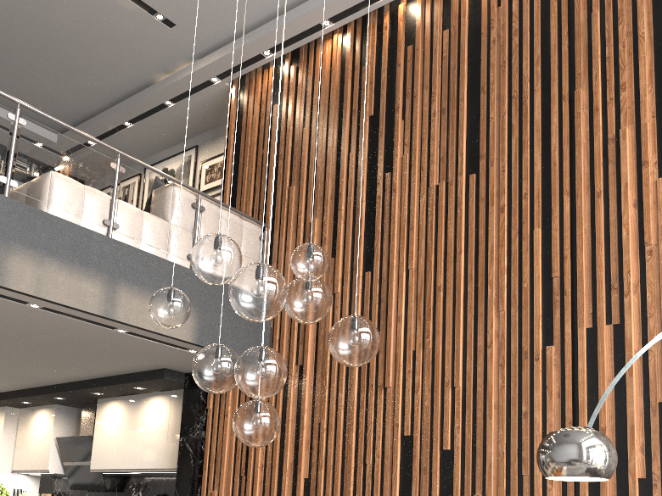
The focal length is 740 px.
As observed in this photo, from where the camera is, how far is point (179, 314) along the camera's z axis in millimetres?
3246

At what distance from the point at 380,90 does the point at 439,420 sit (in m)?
2.98

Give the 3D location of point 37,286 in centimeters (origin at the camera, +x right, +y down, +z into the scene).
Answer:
(-196, 25, 493)

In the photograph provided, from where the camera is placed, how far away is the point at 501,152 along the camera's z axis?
577 cm

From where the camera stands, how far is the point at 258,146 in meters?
7.61

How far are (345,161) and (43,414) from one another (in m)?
5.00

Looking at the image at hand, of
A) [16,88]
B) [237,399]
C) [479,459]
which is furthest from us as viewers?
[16,88]

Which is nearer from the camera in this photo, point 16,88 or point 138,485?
point 138,485

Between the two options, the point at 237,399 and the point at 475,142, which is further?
the point at 237,399

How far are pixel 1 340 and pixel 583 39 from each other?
5070 mm

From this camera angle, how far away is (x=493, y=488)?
4909 mm

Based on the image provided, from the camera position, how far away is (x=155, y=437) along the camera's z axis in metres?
7.34

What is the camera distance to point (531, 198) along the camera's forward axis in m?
5.51

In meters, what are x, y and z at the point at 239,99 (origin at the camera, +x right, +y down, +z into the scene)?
(-0.95, -1.50, 8.03)

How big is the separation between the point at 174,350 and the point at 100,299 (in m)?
1.07

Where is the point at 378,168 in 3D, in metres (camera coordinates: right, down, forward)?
(0.39, -0.65, 6.50)

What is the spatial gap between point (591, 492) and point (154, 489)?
490 centimetres

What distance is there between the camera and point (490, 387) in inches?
203

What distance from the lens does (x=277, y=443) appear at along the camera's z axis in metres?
6.20

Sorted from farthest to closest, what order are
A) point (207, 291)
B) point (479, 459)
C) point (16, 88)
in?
point (16, 88) → point (207, 291) → point (479, 459)

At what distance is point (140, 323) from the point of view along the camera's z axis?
218 inches

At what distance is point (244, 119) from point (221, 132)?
1082 millimetres

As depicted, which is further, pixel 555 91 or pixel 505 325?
pixel 555 91
